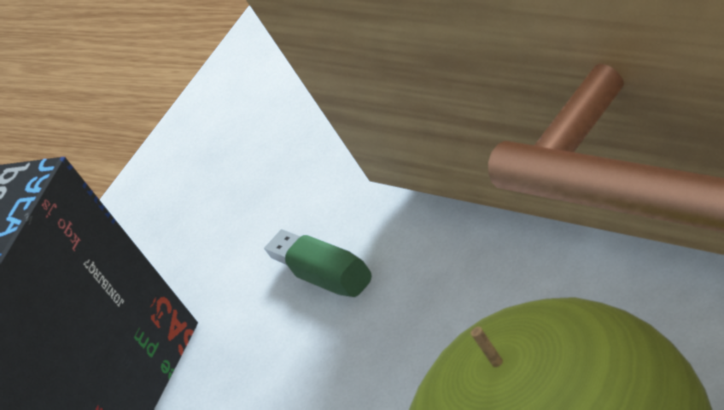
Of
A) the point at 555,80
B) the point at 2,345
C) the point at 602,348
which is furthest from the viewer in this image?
the point at 2,345

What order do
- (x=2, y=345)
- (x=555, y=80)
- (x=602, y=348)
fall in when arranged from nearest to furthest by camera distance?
(x=602, y=348) → (x=555, y=80) → (x=2, y=345)

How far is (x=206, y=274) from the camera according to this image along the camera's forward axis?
59.0cm

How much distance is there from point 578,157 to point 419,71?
0.087 metres

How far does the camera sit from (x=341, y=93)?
0.531m

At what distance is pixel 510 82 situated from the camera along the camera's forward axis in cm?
47.0

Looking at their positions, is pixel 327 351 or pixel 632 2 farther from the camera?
pixel 327 351

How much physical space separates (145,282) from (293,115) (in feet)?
0.321

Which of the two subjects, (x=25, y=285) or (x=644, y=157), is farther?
(x=25, y=285)

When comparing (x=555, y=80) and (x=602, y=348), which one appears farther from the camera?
(x=555, y=80)

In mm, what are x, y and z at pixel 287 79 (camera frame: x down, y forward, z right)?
(-42, 646, -25)

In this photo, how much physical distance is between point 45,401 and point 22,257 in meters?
0.039

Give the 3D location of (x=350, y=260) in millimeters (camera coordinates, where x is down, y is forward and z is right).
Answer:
(15, 542, -3)

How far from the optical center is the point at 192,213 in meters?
0.617

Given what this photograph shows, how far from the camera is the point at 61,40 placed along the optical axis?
2.585 metres

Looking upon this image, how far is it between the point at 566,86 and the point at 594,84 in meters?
0.021

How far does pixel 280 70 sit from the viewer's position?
2.139 feet

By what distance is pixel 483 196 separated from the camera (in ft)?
1.725

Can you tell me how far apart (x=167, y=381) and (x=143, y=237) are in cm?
7.5

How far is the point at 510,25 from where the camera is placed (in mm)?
450

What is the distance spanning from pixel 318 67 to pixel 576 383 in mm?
163

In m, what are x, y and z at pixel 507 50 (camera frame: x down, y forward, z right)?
(-0.037, 0.459, 0.034)

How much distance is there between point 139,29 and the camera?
8.204 ft
